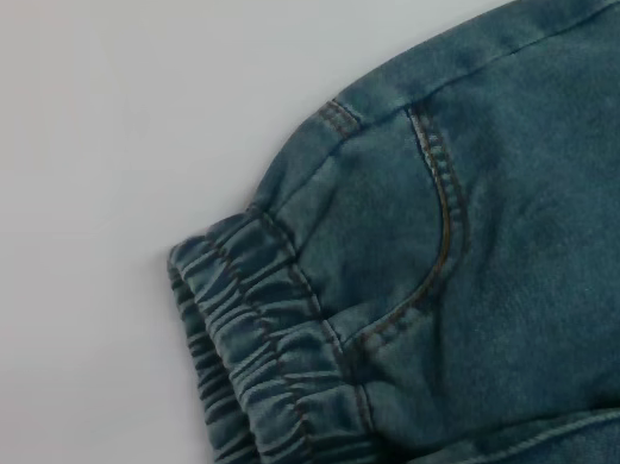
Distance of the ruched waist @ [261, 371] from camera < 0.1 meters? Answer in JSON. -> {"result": false}
